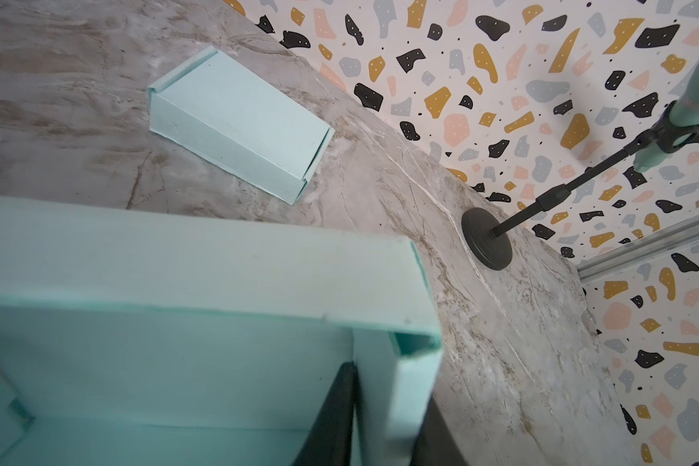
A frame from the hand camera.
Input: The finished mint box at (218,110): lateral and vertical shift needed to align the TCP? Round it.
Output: 15 centimetres to the left / 6 centimetres up.
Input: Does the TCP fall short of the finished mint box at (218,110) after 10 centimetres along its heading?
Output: Yes.
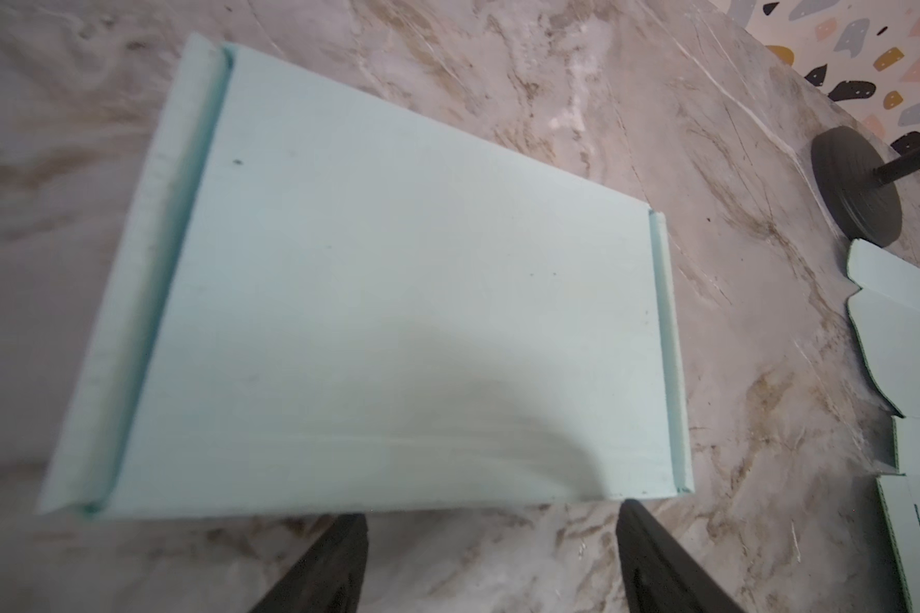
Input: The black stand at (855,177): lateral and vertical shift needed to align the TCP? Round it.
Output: 32 centimetres to the right / 6 centimetres up.
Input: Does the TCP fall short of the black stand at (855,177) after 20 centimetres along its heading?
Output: Yes.
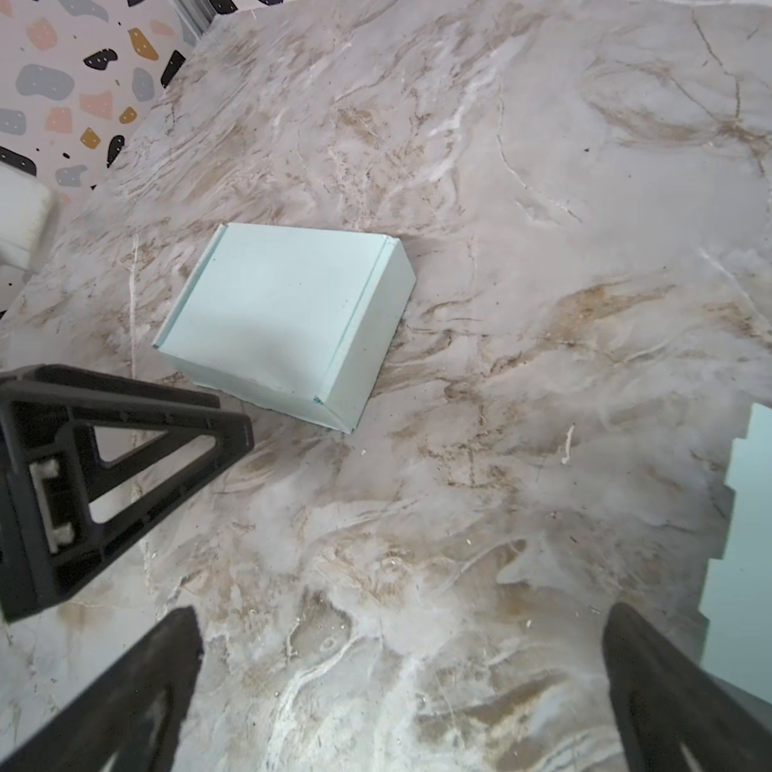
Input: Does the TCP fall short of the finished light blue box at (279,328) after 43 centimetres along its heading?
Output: No.
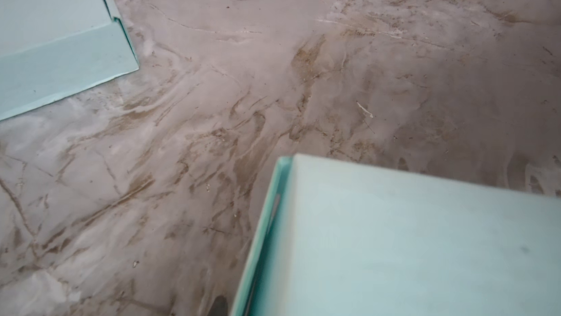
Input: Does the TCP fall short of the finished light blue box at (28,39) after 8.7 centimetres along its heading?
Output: Yes.
